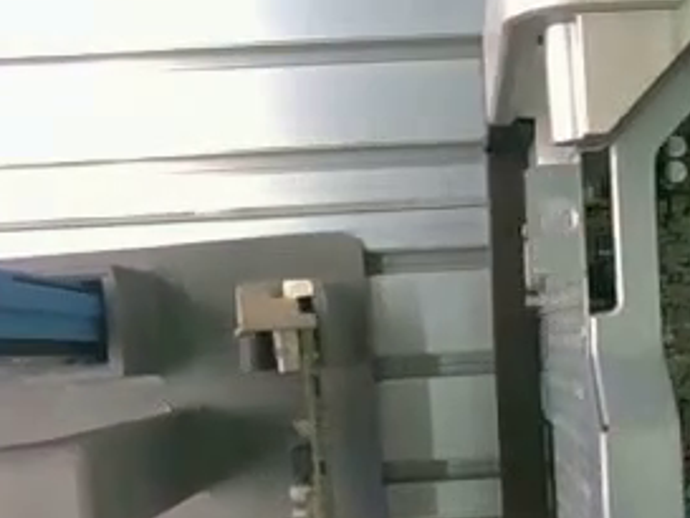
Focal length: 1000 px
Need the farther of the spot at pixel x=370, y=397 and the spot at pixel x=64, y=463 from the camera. spot at pixel x=370, y=397
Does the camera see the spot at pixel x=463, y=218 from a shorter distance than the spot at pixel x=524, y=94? No
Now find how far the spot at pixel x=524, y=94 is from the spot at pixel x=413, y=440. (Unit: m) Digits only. 0.149
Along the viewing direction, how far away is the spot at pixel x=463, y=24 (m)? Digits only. 0.383
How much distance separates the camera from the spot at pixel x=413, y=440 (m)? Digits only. 0.373
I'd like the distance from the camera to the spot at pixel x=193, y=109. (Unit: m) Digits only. 0.392
